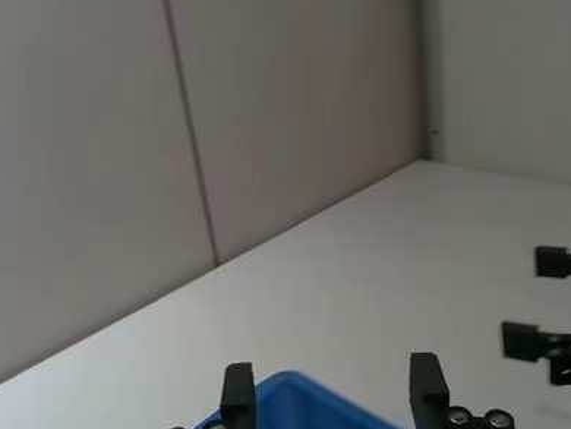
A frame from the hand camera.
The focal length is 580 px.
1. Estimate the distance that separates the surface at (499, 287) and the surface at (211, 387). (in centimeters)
I'd say 29.7 centimeters.
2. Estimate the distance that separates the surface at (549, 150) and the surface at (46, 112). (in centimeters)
I'd say 63.6 centimeters.
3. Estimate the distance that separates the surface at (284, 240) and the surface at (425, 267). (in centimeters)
I'd say 17.4 centimeters.
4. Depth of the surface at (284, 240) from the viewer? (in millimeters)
It's 707 millimeters away.
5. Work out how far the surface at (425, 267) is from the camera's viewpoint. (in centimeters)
Its depth is about 62.7 centimeters.
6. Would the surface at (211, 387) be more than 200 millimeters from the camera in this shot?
yes
